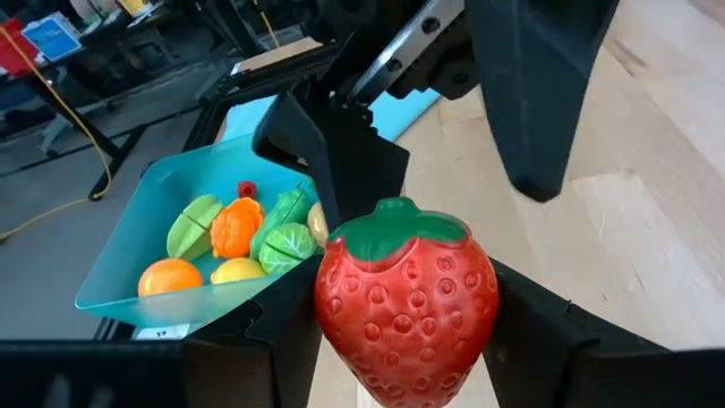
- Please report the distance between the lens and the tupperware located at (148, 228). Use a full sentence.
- The tupperware located at (148, 228) has a depth from the camera of 0.397 metres.
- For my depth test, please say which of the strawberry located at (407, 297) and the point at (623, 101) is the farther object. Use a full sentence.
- As for the strawberry located at (407, 297) and the point at (623, 101), the farther away is the point at (623, 101).
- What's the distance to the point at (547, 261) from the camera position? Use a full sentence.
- The distance from the camera to the point at (547, 261) is 0.268 metres.
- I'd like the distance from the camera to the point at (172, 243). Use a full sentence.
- The range from the camera to the point at (172, 243) is 0.373 metres.
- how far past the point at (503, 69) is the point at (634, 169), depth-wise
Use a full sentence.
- The camera's distance to the point at (634, 169) is greater than its distance to the point at (503, 69) by 0.216 metres.
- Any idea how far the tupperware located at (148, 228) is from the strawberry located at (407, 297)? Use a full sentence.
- As the crow flies, the tupperware located at (148, 228) to the strawberry located at (407, 297) is 0.409 metres.
